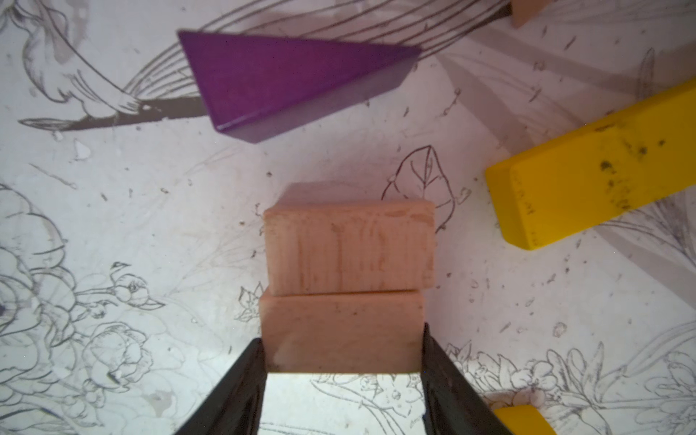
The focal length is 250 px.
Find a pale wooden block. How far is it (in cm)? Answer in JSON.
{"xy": [340, 319], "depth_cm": 8.8}
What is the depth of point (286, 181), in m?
0.10
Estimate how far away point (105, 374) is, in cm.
10.8
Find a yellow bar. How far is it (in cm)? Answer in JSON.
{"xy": [587, 176], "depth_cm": 8.3}
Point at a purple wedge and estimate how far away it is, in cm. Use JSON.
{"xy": [286, 74], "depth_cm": 6.4}
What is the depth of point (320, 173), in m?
0.10
